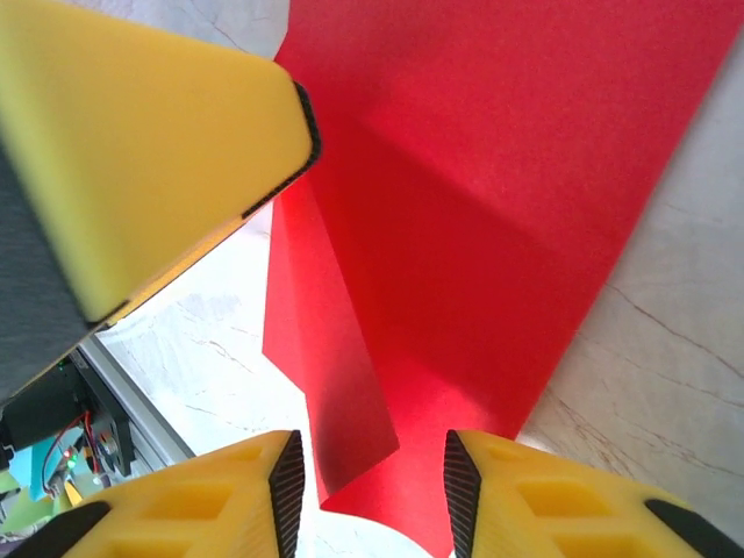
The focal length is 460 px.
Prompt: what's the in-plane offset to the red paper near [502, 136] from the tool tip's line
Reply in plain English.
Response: Jog 0.9 in right and 2.3 in up.

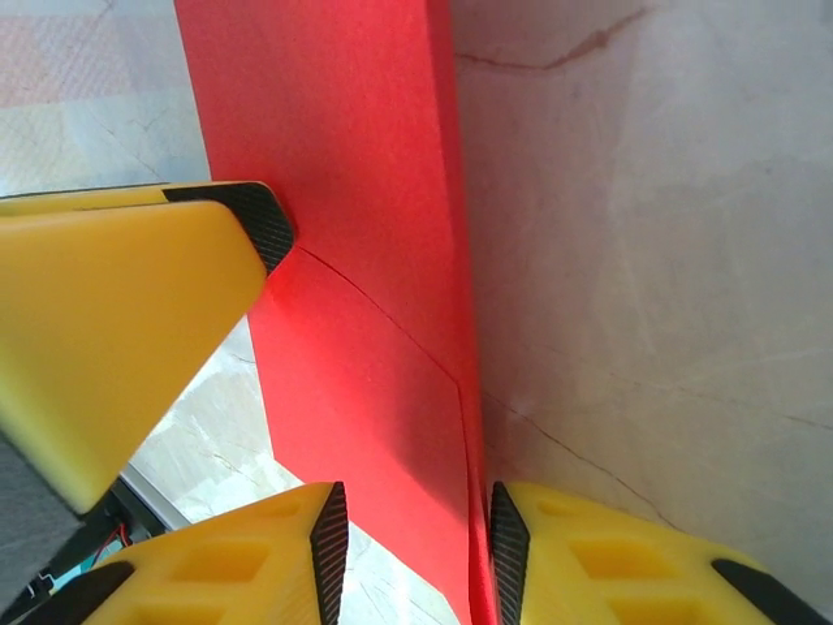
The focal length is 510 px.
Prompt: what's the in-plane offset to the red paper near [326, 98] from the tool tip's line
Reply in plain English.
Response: Jog 0.6 in left and 2.6 in up.

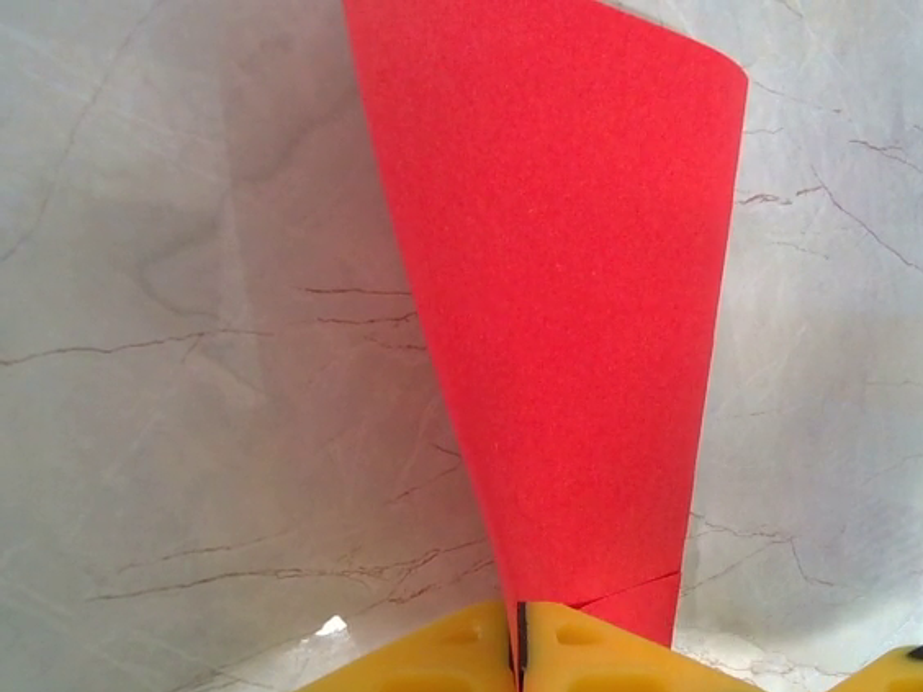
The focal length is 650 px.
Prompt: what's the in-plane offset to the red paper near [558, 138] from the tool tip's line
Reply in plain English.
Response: Jog 0.3 in right and 2.5 in up.

